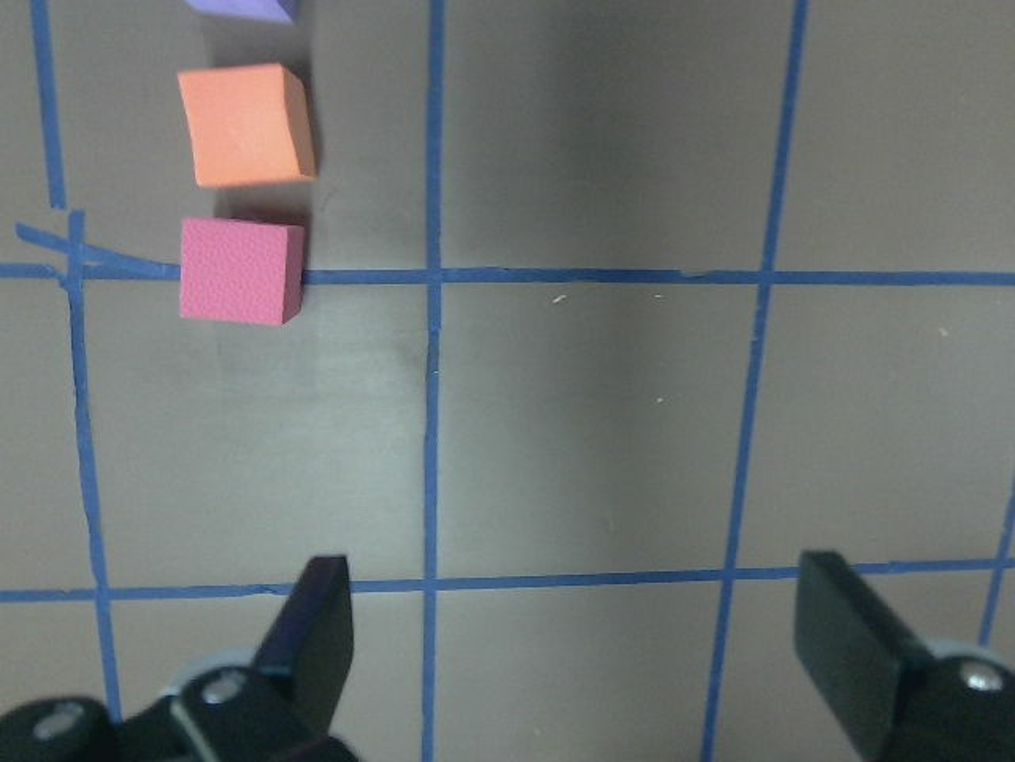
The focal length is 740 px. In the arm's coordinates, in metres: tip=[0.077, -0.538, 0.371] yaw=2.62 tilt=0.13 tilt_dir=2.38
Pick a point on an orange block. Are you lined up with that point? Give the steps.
Orange block: pixel (248, 119)
Where the gripper would land: (482, 310)
Gap right in the image ≈ -0.133 m
Gap up in the image ≈ 0.123 m
Image right, in the arm's axes = (cos(yaw), sin(yaw)) = (cos(2.62), sin(2.62)) = (-0.867, 0.498)
Image up, in the arm's axes = (-sin(yaw), cos(yaw)) = (-0.498, -0.867)
Move = gap right · image right + gap up · image up = -0.133 · (-0.867, 0.498) + 0.123 · (-0.498, -0.867) = (0.054, -0.173) m
New position = tip + move = (0.077, -0.538) + (0.054, -0.173) = (0.131, -0.711) m
Length of the move = √(0.054² + (-0.173)²) = 0.181 m
Lined up (within 0.02 m)? 0.181 ≥ 0.02, so no
